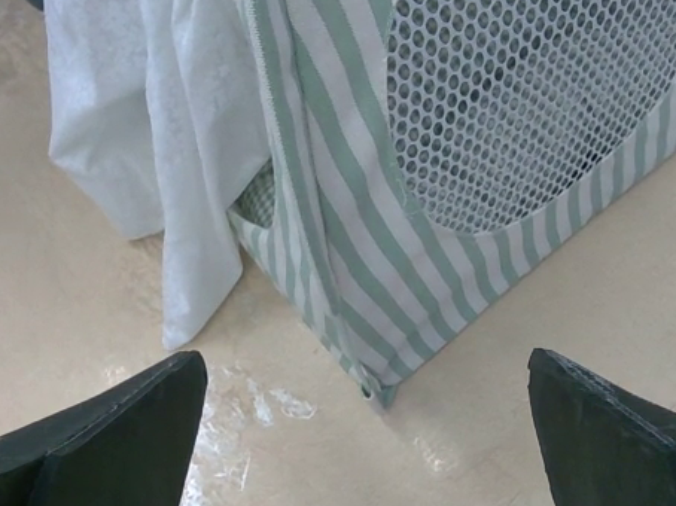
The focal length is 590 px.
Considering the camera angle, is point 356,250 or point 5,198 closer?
point 356,250

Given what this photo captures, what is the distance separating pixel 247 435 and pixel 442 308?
0.489ft

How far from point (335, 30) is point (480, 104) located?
0.078m

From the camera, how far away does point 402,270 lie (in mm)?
271

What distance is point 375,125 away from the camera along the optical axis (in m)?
0.213

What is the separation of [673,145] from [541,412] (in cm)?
29.0

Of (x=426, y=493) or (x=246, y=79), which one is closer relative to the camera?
(x=246, y=79)

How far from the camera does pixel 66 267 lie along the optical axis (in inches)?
17.28

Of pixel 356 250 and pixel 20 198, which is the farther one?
pixel 20 198

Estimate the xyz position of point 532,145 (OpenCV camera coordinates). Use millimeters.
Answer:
(92, -51, 276)

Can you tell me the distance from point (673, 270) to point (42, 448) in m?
0.363

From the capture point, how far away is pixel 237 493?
1.161ft

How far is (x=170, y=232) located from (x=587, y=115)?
23.1 cm

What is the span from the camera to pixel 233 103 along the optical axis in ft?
0.871

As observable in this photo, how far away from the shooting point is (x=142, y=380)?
0.121m

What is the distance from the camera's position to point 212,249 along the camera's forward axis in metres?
0.354

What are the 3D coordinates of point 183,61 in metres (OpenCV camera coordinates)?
(-0.062, -0.077, 0.245)

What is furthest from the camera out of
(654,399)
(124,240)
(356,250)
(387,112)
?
(124,240)

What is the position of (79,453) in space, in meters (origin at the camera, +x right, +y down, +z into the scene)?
(-0.038, 0.030, 0.087)

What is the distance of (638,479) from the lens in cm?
8.4

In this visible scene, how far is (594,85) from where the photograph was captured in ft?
0.892

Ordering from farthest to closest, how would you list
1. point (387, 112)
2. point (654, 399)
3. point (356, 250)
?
1. point (654, 399)
2. point (356, 250)
3. point (387, 112)

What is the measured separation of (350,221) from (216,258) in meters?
0.153
